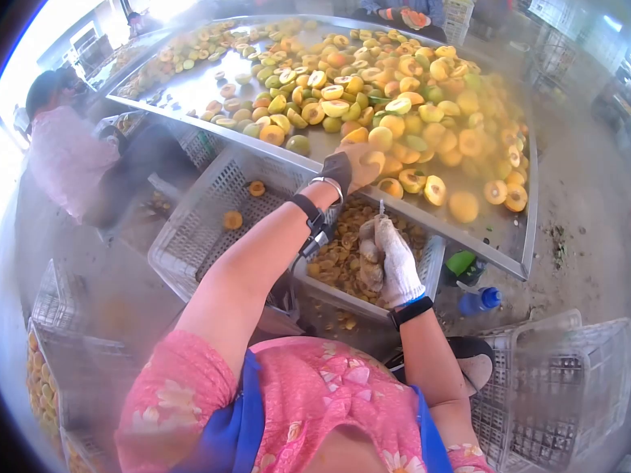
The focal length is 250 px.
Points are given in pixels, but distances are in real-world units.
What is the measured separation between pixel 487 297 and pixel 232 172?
0.949m

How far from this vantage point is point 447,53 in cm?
52.5

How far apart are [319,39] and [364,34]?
8.59 inches

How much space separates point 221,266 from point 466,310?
2.595 feet

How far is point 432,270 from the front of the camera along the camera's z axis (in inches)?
22.97

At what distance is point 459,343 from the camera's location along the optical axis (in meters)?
0.375

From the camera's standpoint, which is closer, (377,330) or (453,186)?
(453,186)

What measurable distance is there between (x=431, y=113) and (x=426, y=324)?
45.2 cm

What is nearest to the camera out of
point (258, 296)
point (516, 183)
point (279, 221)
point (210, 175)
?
point (258, 296)

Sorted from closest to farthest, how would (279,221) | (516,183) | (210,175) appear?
(279,221), (516,183), (210,175)

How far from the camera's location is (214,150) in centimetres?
103.2

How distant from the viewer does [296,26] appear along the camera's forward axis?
0.969m

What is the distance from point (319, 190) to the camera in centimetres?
39.5

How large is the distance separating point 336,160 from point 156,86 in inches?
46.40

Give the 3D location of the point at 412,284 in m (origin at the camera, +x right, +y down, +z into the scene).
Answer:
(0.145, 0.073, 0.348)

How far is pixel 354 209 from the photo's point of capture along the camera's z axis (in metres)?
0.905

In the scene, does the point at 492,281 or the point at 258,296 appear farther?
the point at 492,281

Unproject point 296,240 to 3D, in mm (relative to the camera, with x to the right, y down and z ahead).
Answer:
(-29, 5, 370)

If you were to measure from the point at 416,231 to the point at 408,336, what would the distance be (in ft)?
1.791

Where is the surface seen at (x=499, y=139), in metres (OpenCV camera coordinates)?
(0.478, -0.261, 0.482)

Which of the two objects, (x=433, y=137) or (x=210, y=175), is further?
(x=210, y=175)

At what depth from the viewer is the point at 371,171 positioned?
44.8 cm

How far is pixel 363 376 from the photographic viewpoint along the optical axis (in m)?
0.279
